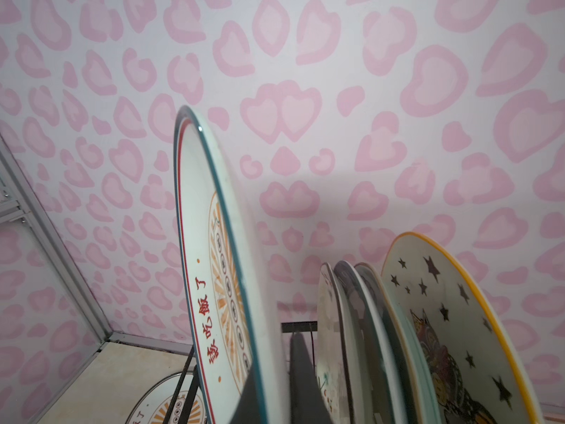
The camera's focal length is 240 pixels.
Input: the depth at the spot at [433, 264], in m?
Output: ~0.198 m.
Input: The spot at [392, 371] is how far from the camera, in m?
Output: ~0.135 m.
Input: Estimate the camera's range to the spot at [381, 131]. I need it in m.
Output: ~0.325 m.
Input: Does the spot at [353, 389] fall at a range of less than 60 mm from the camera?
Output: Nope.
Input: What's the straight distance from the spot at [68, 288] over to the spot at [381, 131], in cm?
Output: ~79.8 cm.
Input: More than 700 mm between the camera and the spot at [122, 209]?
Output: Nope.
